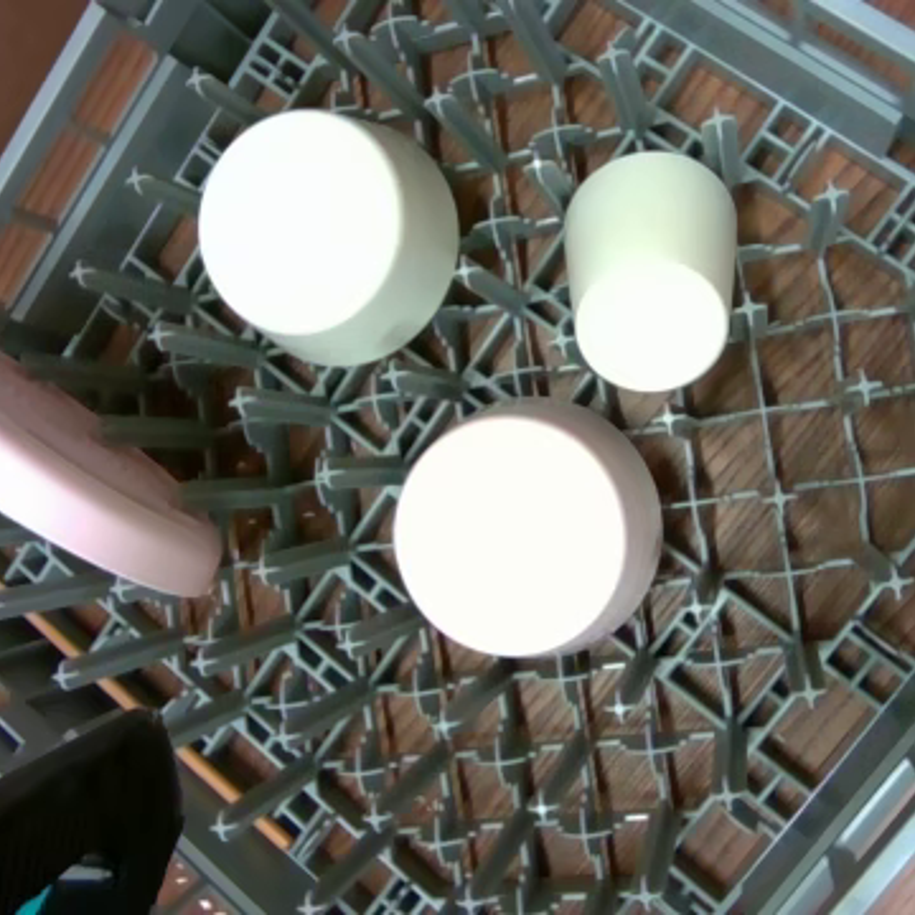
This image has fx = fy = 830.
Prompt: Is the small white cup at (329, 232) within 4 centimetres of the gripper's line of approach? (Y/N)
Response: N

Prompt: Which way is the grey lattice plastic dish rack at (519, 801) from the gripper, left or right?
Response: left

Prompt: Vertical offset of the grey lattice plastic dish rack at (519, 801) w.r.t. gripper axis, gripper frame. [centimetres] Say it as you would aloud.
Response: down: twenty-six centimetres

